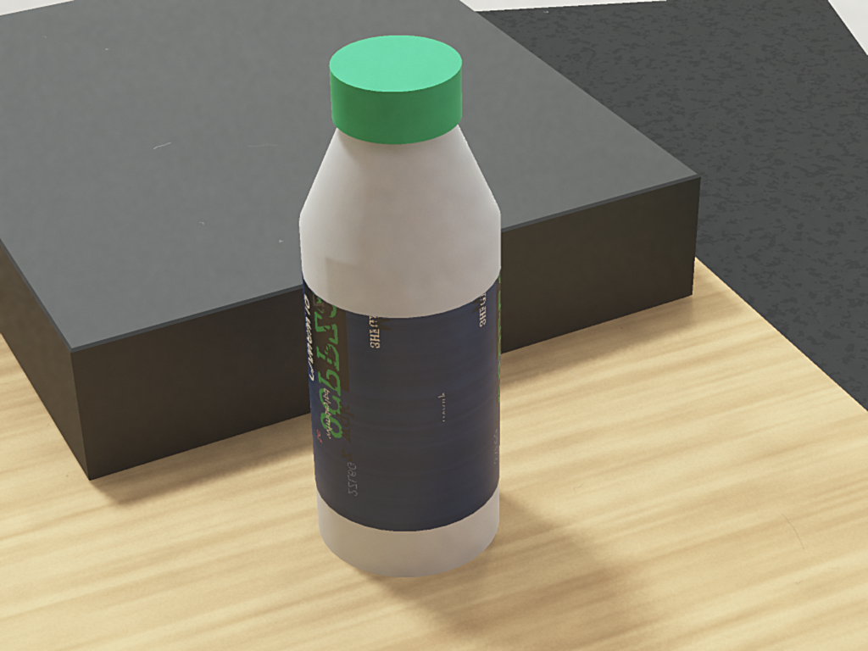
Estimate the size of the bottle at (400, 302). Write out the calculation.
Physical size ≈ 13.7 cm
Edges: (400, 36), (400, 576)
Size in the image = 576 - 36 = 540 px
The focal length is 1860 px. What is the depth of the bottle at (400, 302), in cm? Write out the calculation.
Depth = focal length * physical size / size in the image = 1860 * 13.7 / 540 = 47.2 cm
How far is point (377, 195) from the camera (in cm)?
42.0
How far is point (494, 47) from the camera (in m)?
0.638
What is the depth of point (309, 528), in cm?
49.0
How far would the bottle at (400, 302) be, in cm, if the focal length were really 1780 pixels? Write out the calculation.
Depth = focal length * physical size / size in the image = 1780 * 13.7 / 540 = 45.2 cm
